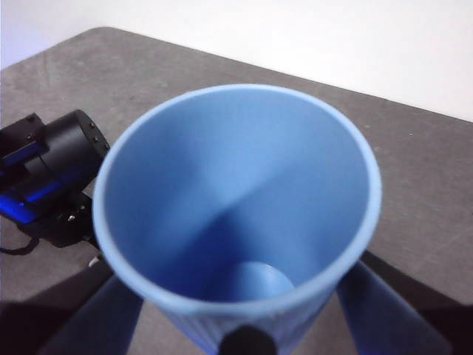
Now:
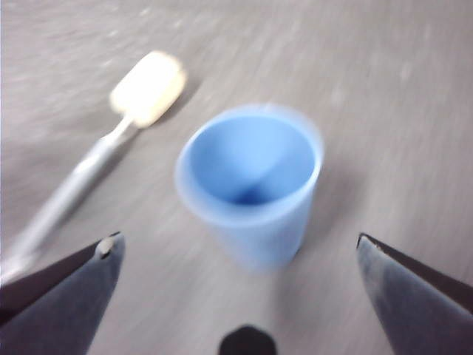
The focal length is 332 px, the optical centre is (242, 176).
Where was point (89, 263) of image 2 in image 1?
on the gripper
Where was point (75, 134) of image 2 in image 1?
hidden
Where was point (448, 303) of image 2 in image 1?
on the gripper
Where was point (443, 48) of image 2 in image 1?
[380, 166]
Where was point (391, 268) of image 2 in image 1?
on the gripper
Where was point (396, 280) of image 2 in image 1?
on the gripper
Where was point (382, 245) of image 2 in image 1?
on the gripper
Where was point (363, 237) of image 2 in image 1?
on the gripper
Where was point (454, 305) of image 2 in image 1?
on the gripper
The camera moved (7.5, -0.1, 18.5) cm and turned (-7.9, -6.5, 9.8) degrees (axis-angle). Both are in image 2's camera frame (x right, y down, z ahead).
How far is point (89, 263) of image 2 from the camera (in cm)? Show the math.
Same point in image 1: it moves with the camera, so can't triangulate
Depth ≈ 10.1 cm
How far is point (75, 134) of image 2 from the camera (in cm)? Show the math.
Same point in image 1: hidden, so can't triangulate
Depth ≈ 38.2 cm
